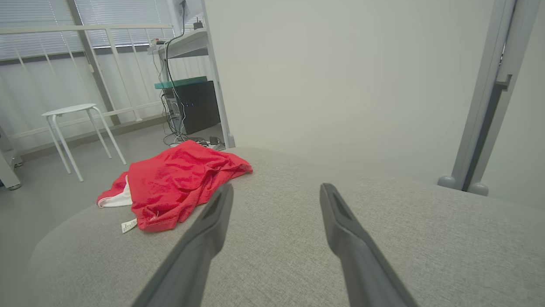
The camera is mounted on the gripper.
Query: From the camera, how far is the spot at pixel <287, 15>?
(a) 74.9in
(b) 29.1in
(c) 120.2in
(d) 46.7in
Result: b
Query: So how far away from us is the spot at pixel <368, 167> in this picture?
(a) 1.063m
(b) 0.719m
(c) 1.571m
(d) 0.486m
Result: b
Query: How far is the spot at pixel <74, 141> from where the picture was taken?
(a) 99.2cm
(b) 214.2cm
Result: b
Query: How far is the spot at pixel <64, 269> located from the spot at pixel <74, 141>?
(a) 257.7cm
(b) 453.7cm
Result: a
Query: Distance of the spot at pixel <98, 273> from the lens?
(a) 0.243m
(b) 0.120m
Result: a
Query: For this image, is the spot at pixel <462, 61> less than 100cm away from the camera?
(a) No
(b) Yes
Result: b
